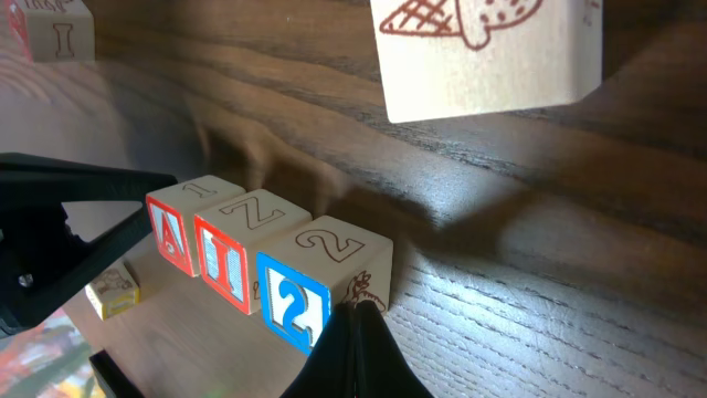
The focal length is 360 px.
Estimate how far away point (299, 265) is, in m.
0.098
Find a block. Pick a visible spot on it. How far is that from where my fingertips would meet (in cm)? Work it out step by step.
Where the fingertips would meet: pixel (349, 329), depth ≈ 9.5 cm
Block: pixel (325, 265), depth ≈ 9.8 cm
Ahead = object depth - fingertip depth = 9.8 - 9.5 = 0.3 cm
Right of the fingertips ≈ -0.7 cm
Down from the fingertips ≈ -1.6 cm
Total distance = √(ahead² + right² + down²) = √(0.3² + (-0.7)² + (-1.6)²) = 1.8 cm
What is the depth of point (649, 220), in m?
0.068
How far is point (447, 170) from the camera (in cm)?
9.1
